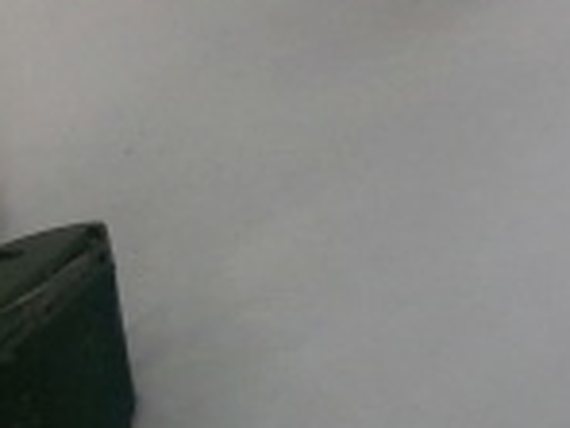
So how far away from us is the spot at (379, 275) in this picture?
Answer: 11 cm.
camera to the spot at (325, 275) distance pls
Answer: 11 cm.
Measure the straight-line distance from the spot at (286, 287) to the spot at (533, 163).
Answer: 4 cm.
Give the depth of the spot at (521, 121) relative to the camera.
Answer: 12 cm.
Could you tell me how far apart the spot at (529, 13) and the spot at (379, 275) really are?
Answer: 5 cm.
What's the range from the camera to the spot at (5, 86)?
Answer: 13 cm.
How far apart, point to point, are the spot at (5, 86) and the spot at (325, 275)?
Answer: 6 cm.
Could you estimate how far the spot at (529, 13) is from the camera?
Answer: 13 cm.
